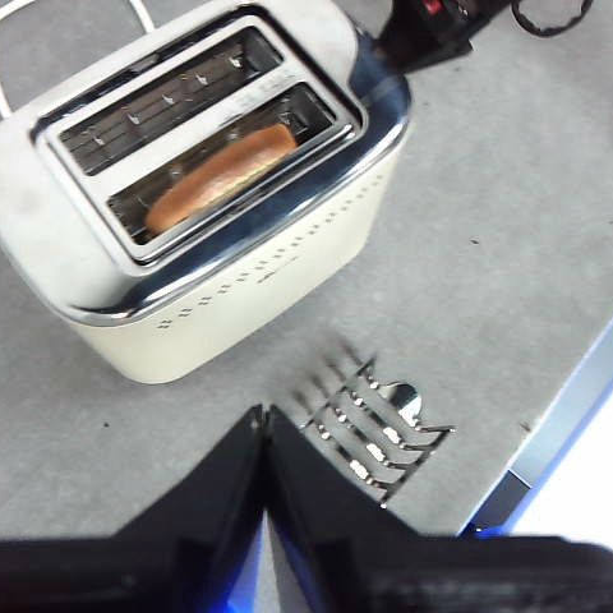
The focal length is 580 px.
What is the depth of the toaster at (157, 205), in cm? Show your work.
Real size ≈ 24.7 cm
Edge pixels: (32, 288), (382, 59)
Apparent size = √((382 - 32)² + (288 - 59)²) = 418 px
Depth = focal length · real size / apparent size = 580 · 24.7 / 418 = 34.3 cm
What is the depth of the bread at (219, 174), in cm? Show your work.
Real size ≈ 10.0 cm
Edge pixels: (144, 222), (289, 131)
Apparent size = √((289 - 144)² + (222 - 131)²) = 171 px
Depth = focal length · real size / apparent size = 580 · 10.0 / 171 = 33.9 cm
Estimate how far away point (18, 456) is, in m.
0.455
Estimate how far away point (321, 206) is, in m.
0.337
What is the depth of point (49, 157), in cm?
33.1
